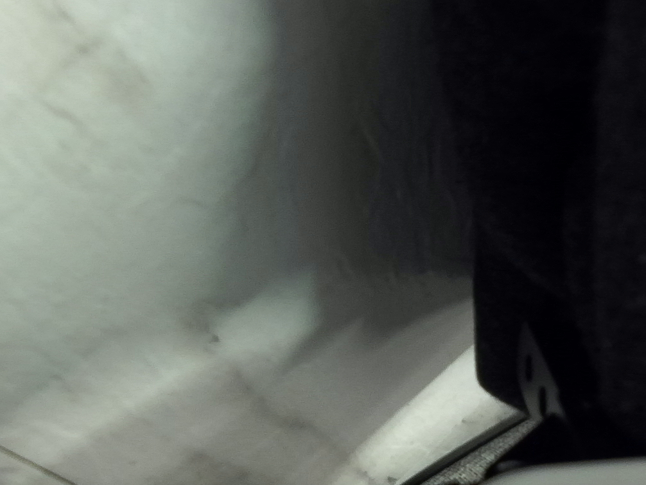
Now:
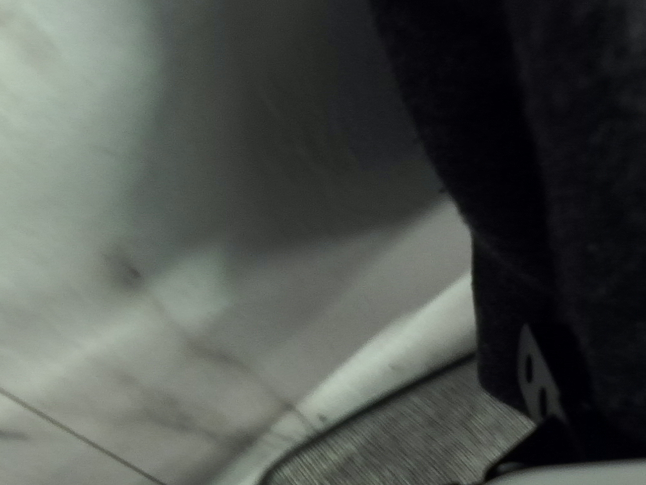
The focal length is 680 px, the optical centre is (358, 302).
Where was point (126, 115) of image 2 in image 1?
[221, 160]
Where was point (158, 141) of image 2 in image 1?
[253, 188]
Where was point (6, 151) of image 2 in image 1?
[85, 206]
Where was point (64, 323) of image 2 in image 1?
[135, 399]
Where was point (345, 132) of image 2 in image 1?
[446, 171]
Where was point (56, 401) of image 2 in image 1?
out of view
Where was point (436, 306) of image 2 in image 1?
hidden
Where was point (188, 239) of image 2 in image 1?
[274, 298]
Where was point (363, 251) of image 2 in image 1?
[450, 301]
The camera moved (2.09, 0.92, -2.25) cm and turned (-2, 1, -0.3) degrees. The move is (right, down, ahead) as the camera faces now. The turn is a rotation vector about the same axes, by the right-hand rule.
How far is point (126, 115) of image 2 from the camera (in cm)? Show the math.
In image 1: (221, 160)
Lens distortion: small
With the camera's turn undone = (221, 160) rotated by (2, -1, 0.3) degrees = (208, 134)
Shift in x = 208 - 126 = 82 px
Pixels from centre = 208 - 358 = -150 px
Depth = (focal length * move right - pixels from centre * move ahead) / shift = (680 * 2.09 - (-150) * (-2.25)) / 82 = (1421.2 - 337.5) / 82 = 1083.7 / 82 = 13.2 cm
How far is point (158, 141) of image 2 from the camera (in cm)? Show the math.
In image 1: (253, 188)
Lens distortion: small
With the camera's turn undone = (253, 188) rotated by (2, -1, 0.3) degrees = (241, 162)
Shift in x = 241 - 158 = 83 px
Pixels from centre = 241 - 358 = -117 px
Depth = (focal length * move right - pixels from centre * move ahead) / shift = (680 * 2.09 - (-117) * (-2.25)) / 83 = (1421.2 - 263.25) / 83 = 1157.95 / 83 = 14.0 cm
